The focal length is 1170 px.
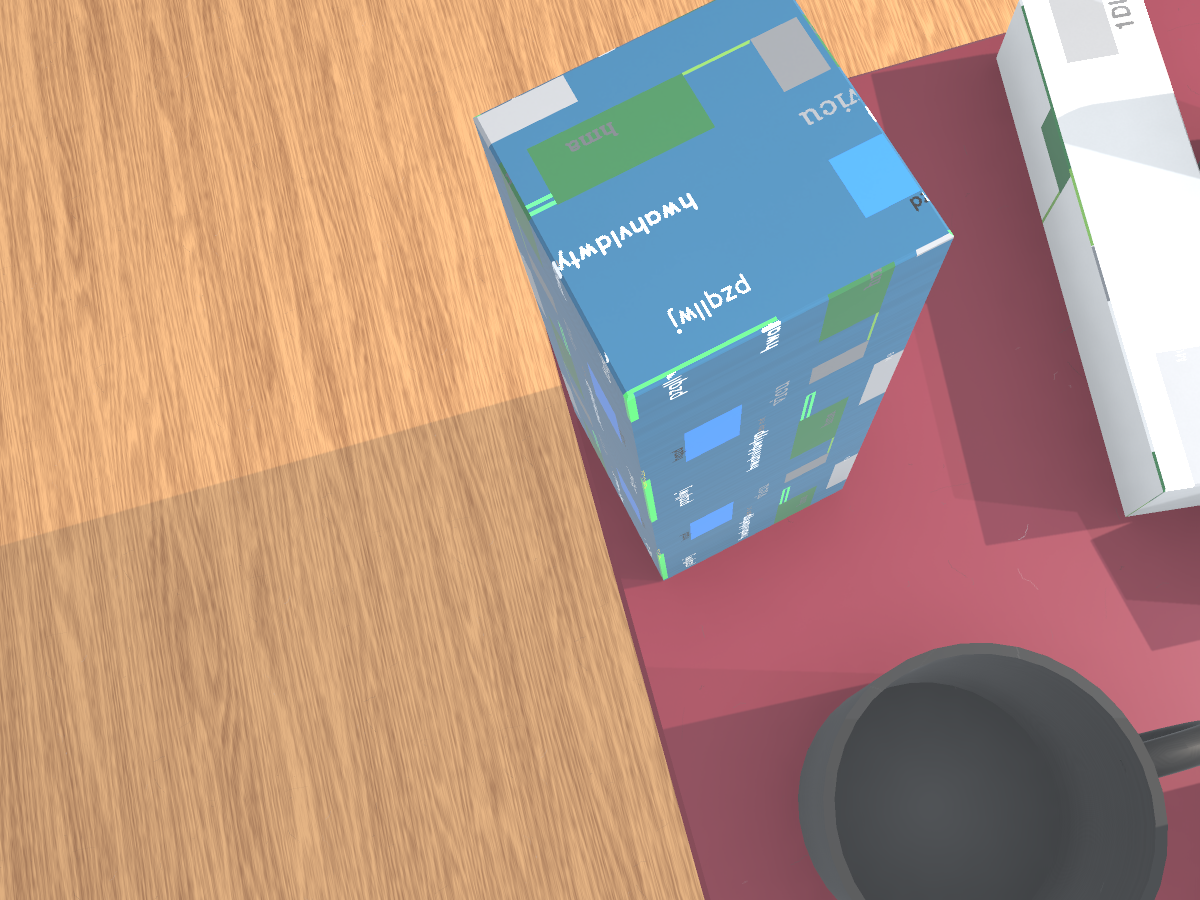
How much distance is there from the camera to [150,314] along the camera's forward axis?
1.329 m

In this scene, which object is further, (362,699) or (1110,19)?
(362,699)

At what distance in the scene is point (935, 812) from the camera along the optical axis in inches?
15.22

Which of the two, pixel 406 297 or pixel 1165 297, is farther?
pixel 406 297

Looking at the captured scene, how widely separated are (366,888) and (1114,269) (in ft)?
3.177

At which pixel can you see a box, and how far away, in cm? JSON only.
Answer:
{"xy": [716, 265], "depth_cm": 23.3}

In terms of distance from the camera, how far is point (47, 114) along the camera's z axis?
4.654 feet

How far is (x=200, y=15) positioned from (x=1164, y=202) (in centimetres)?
132.3

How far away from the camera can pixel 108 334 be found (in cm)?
132.7

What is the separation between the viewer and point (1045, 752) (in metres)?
0.384

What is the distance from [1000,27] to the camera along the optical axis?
4.385ft

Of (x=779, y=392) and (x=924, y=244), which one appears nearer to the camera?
(x=924, y=244)

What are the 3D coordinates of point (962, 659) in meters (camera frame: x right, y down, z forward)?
(0.102, 0.059, 0.329)

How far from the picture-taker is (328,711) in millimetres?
1184

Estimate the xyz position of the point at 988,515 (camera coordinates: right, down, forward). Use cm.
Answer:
(13.9, 2.3, 41.7)

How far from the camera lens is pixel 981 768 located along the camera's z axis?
0.389 metres

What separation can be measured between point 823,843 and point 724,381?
149 mm

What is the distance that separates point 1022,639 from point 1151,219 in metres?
0.152
